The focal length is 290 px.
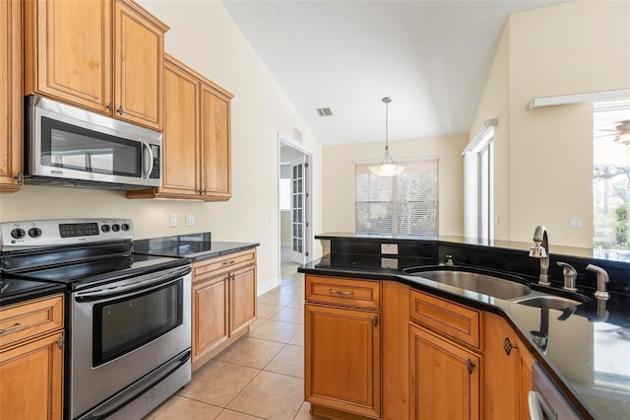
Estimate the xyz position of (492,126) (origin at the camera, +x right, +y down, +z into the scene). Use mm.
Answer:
(2233, -1046, 3611)

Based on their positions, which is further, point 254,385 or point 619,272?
point 254,385

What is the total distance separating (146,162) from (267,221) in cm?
242

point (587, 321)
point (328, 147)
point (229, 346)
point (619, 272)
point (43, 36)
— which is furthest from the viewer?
point (328, 147)

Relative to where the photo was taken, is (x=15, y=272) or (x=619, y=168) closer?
(x=15, y=272)

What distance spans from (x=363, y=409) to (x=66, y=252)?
6.60 feet

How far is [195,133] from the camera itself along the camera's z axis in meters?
2.58

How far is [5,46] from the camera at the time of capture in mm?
1361

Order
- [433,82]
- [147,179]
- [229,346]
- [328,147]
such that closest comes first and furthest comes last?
[147,179] < [229,346] < [433,82] < [328,147]

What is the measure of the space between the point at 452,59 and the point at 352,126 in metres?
2.50

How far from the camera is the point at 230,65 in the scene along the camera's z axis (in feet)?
11.8

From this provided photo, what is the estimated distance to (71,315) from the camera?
1359 mm

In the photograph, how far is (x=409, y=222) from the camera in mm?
6344

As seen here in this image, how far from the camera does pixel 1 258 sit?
1515 mm

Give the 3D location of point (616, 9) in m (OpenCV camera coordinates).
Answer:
(2.75, -1.82, 2.62)

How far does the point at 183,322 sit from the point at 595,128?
4.16 m

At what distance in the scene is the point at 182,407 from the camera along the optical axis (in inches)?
73.0

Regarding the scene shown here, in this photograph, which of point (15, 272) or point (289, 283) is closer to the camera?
point (15, 272)

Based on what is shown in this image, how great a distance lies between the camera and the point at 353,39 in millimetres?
3590

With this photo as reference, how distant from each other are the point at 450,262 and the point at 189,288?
1.81 meters

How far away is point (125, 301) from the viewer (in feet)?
5.28

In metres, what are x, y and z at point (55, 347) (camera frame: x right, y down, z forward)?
(-1.19, 0.63, 1.32)

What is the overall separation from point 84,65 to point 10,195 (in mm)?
846
